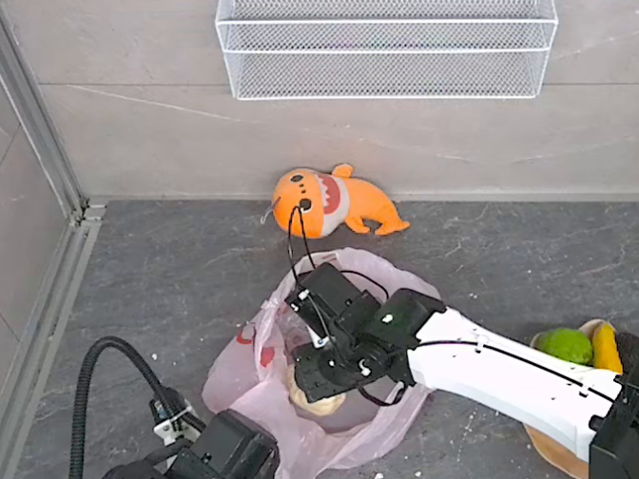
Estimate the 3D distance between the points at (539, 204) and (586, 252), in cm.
12.5
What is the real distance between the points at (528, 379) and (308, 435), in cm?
39.9
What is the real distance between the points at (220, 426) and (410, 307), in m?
0.203
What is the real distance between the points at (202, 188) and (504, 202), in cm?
54.6
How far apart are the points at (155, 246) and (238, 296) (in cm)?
18.4
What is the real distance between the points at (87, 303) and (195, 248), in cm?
19.1
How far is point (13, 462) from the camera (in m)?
0.940
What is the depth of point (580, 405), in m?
0.540
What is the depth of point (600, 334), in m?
0.956
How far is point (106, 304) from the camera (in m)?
1.092
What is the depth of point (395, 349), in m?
0.625
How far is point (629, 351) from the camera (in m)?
0.935
